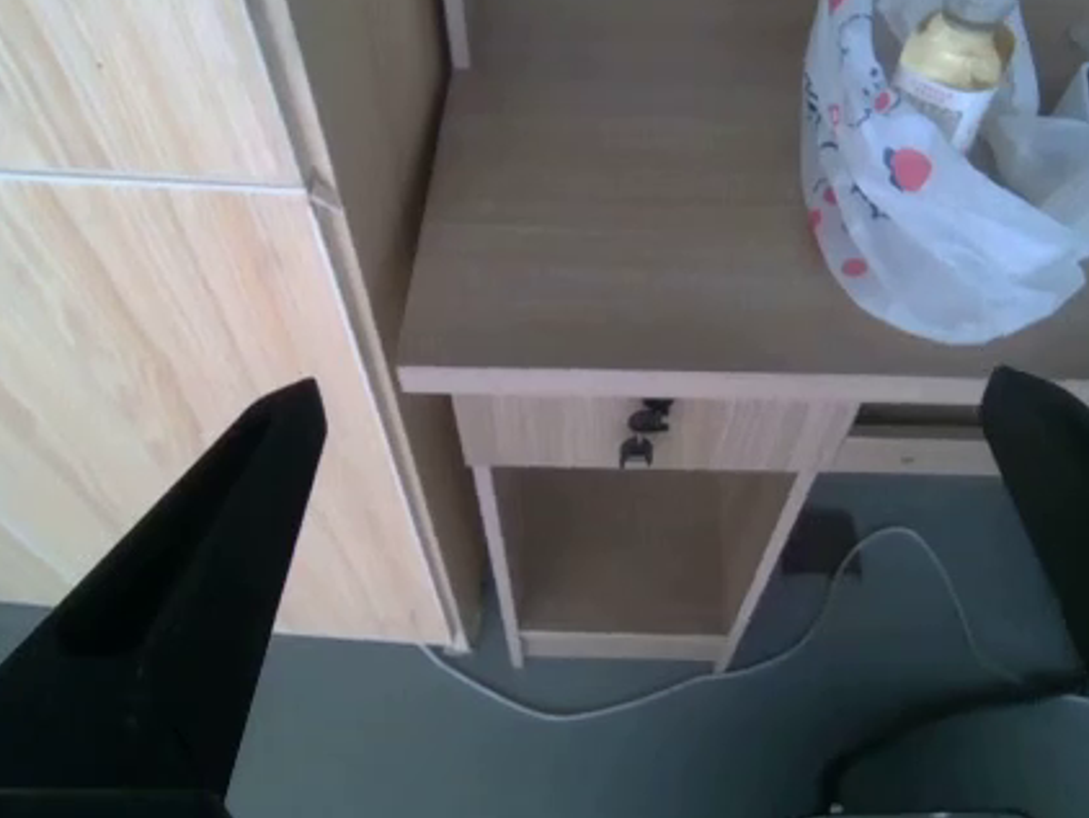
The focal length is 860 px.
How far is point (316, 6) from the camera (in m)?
0.45
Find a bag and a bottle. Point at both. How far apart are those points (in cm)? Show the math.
Bag: pixel (950, 254), depth ≈ 51.7 cm
Bottle: pixel (958, 52), depth ≈ 51.6 cm
Gap in the image plane ≈ 12.2 cm
Depth gap = 51.7 − 51.6 = 0.1 cm
Total distance = √(gap in the image plane² + depth gap²) = √(12.2² + 0.1²) = 12.2 cm
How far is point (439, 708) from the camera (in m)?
1.13
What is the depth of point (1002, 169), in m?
0.62
